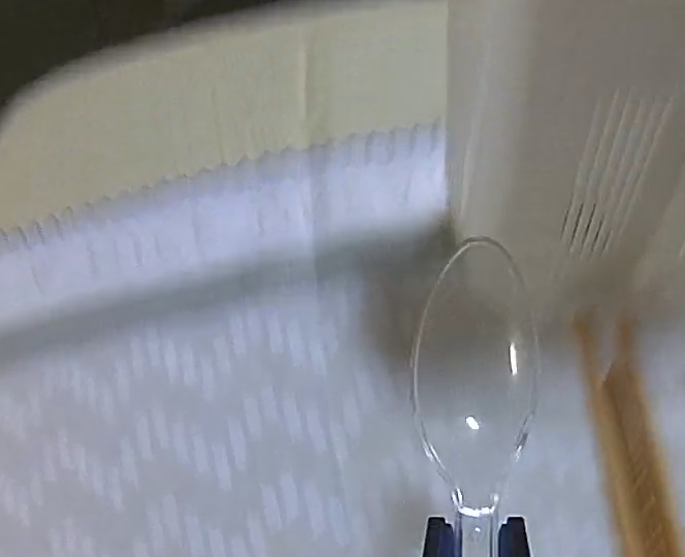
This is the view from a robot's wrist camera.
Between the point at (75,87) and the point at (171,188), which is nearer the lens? The point at (171,188)
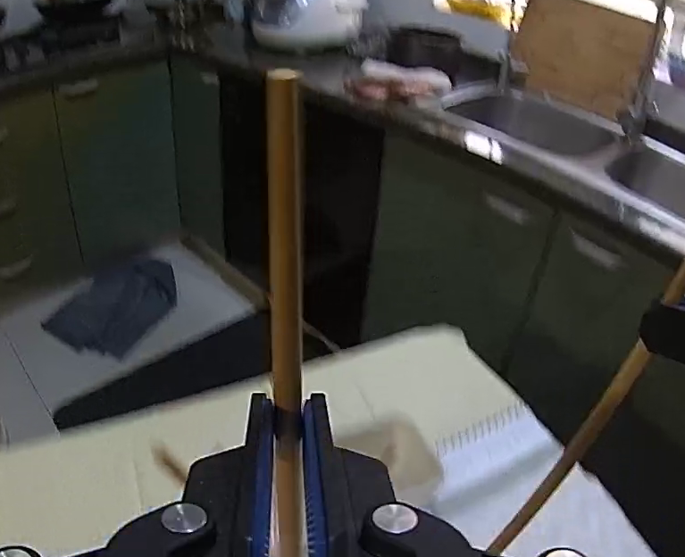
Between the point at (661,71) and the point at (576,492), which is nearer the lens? The point at (576,492)
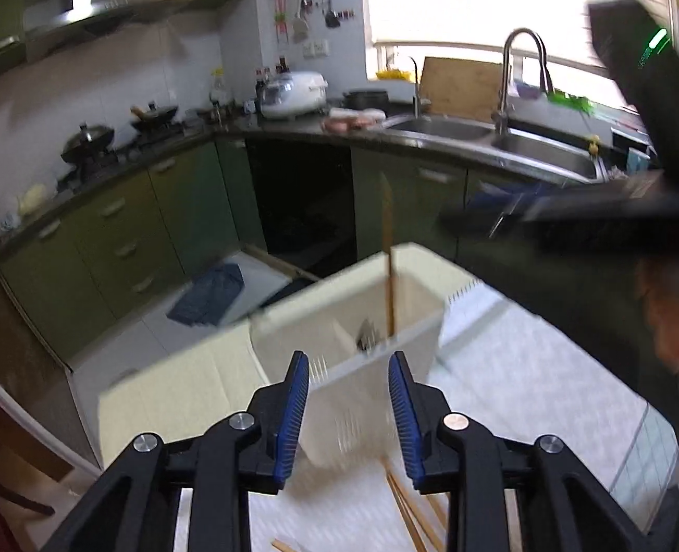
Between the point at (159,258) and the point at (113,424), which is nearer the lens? The point at (113,424)
